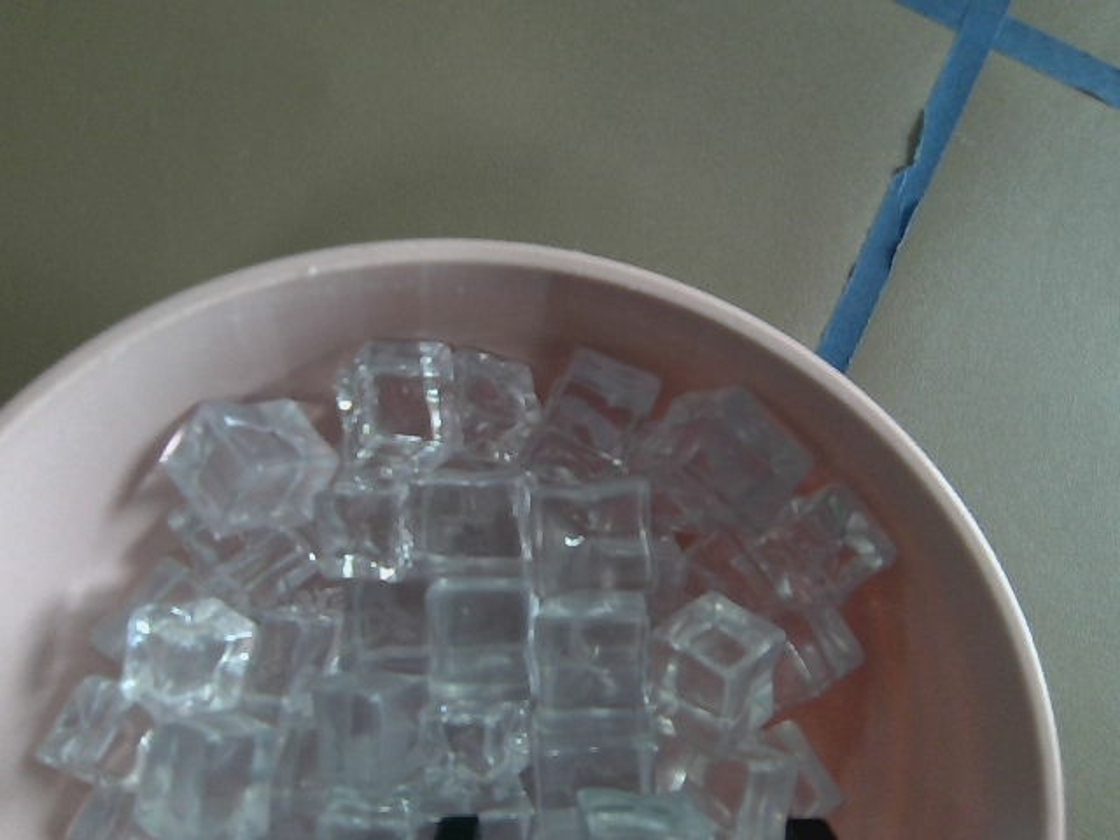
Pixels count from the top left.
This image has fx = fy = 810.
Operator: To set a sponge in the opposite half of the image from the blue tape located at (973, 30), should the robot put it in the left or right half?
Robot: left
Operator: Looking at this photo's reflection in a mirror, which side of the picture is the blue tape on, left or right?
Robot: left
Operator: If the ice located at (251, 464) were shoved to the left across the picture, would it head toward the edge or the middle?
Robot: the edge
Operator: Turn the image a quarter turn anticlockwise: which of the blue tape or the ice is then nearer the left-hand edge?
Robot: the blue tape
